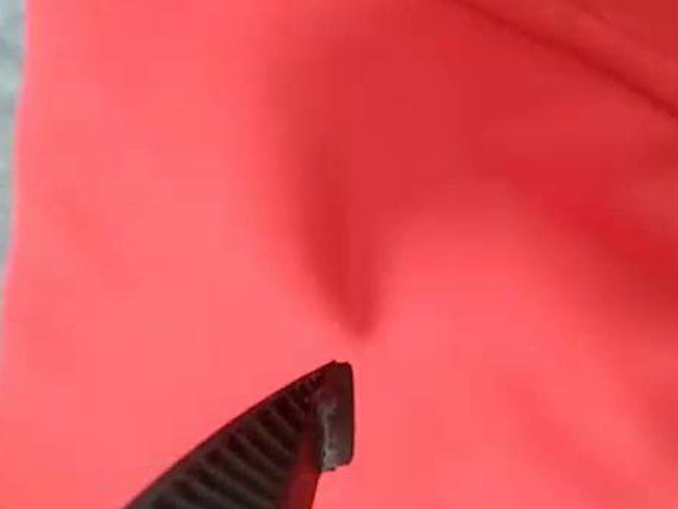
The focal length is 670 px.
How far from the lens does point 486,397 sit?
145 millimetres

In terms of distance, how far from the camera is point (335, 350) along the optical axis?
5.89 inches

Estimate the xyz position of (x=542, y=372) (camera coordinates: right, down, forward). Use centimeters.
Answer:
(4.4, 2.5, 14.0)

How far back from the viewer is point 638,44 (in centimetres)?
12.1

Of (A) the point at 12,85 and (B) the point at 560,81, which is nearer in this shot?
(B) the point at 560,81

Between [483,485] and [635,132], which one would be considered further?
[483,485]

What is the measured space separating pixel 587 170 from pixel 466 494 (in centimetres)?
7.9

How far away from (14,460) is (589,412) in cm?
14.1

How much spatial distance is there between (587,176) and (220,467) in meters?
0.086

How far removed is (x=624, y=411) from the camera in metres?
0.138

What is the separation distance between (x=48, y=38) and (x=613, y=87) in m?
0.112

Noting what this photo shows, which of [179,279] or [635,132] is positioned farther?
[179,279]

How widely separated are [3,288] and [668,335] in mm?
147

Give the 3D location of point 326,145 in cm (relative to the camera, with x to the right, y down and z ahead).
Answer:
(-0.2, -2.2, 13.8)

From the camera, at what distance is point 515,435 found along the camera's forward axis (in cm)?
14.6

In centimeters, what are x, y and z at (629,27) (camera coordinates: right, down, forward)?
(5.3, -4.2, 12.1)

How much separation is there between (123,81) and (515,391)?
0.104 meters

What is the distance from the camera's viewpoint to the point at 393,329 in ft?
0.477

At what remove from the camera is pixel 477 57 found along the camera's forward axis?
128mm

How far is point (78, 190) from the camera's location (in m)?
0.152

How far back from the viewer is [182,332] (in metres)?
0.157
